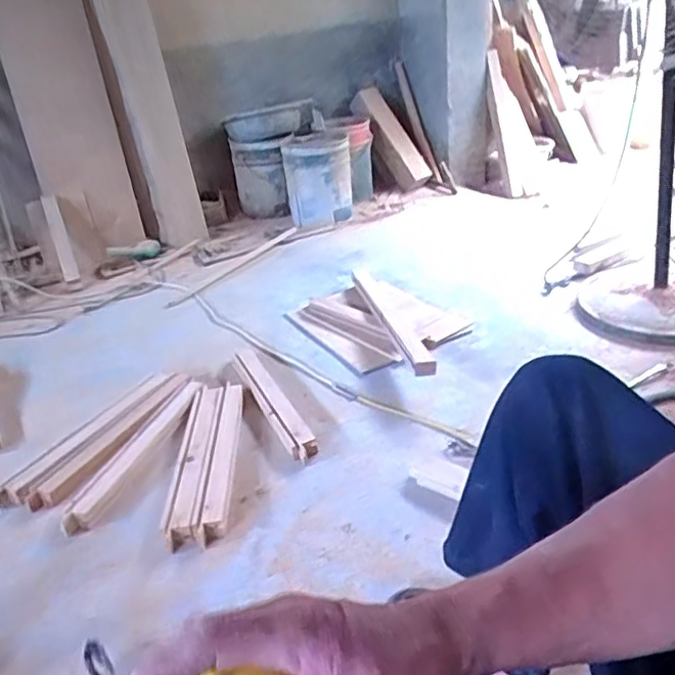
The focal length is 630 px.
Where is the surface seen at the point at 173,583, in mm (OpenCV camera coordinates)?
(-288, 432, 1104)

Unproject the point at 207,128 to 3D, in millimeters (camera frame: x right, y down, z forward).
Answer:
(-500, -802, 2411)

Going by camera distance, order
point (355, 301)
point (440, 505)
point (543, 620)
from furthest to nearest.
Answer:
point (355, 301)
point (440, 505)
point (543, 620)

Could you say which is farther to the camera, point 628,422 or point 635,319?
point 635,319

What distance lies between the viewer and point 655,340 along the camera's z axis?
1641 millimetres

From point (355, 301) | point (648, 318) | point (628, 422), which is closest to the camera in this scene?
point (628, 422)

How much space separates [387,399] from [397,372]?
0.109 meters

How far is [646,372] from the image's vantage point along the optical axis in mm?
1526

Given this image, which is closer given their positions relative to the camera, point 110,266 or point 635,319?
point 635,319

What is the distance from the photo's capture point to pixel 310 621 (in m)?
0.293

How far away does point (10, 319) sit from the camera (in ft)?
6.863

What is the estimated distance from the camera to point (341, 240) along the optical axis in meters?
2.407

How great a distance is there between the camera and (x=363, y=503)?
1.254 metres

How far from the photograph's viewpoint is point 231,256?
243.3cm

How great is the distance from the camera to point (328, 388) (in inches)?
62.44

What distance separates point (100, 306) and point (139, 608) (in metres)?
1.314

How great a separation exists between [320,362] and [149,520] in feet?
2.123

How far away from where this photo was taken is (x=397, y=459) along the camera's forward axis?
4.463 feet

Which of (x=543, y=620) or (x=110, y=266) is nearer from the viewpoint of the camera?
(x=543, y=620)

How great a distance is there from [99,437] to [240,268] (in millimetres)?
1035

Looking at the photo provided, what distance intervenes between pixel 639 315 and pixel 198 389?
3.962 feet

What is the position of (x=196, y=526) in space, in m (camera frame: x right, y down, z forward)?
(-0.265, 0.356, 1.185)

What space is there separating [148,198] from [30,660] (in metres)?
1.998
